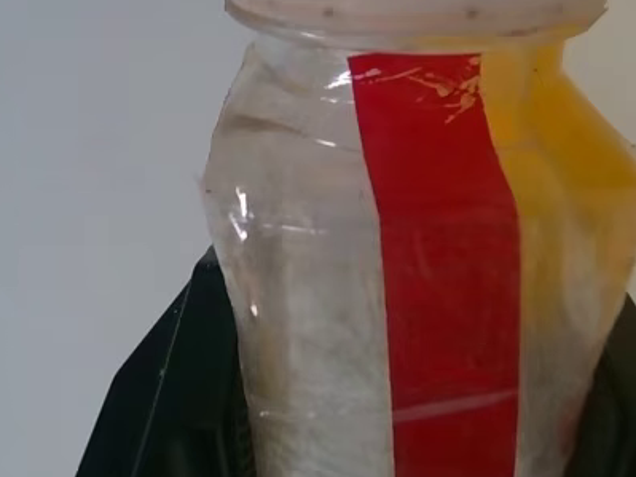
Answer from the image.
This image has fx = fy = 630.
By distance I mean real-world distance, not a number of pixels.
Can you measure the spot at 244,262 to the spot at 426,406? Reply in plain English.
0.9 inches or so.
Estimate the distance from the camera to the spot at 369,375. Reply in plain English.
2.6 inches or so.
Tell me the distance from the camera to the spot at 270,468. Reply in plain English.
That's 2.9 inches.
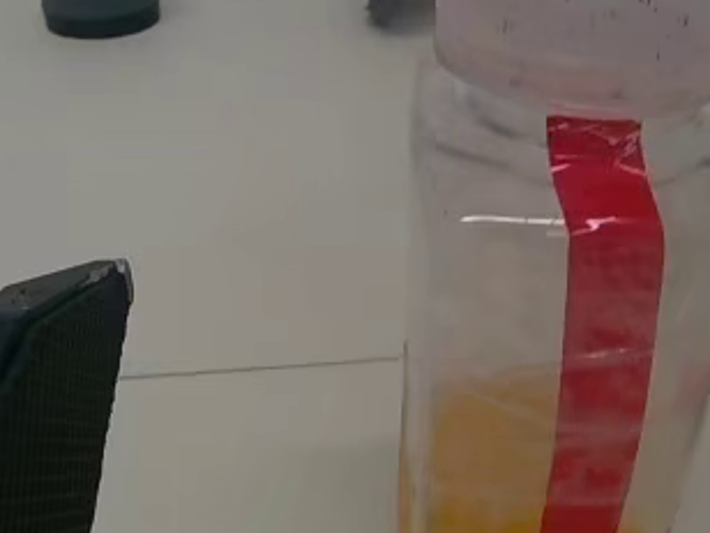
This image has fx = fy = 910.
Can you measure the spot at 588,342 to the spot at 61,494? Reply in plain English.
2.5 inches or so.
Estimate the distance from the camera to the spot at 582,481. Reply in plain English.
4.9 inches or so.
Tell me the distance from the camera to the spot at 572,287. Reply in plain English.
That's 4.3 inches.
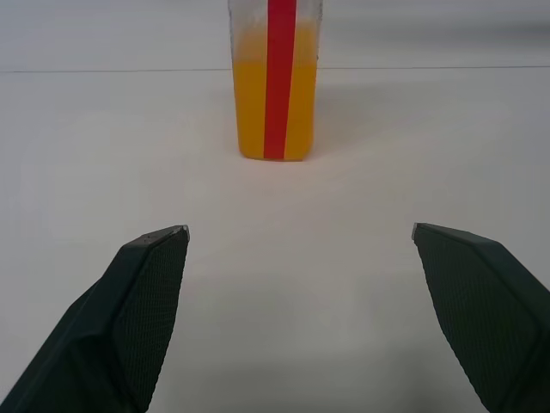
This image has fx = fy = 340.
Can you measure the orange-yellow drink seen at 248,107 to the bottle seen at 275,82? Reply in plain English.
0.8 inches or so.
Estimate the distance from the camera to the bottle seen at 275,82. Reply in plain English.
6.5 inches or so.
Tell me the distance from the camera to the spot at 101,309. Reply in plain English.
That's 2.4 inches.
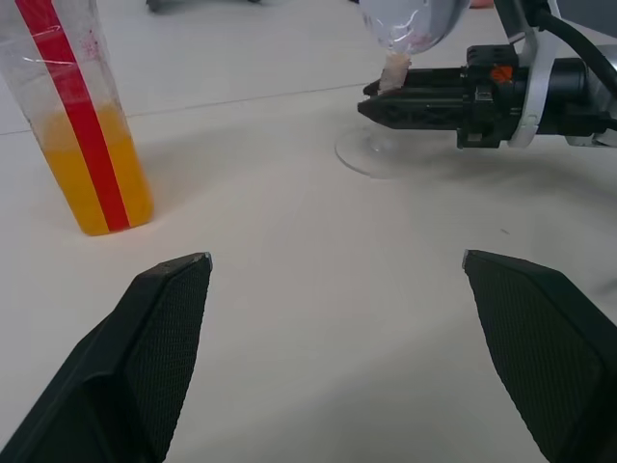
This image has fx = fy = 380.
Can you measure the spot at 486,141 to the orange-yellow drink seen at 96,179? Reply in plain English.
9.1 inches or so.
Estimate the distance from the camera to the orange-yellow drink seen at 96,179. Reply in plain English.
7.7 inches or so.
Tell me the distance from the camera to the spot at 43,84. Reply in plain English.
That's 6.3 inches.
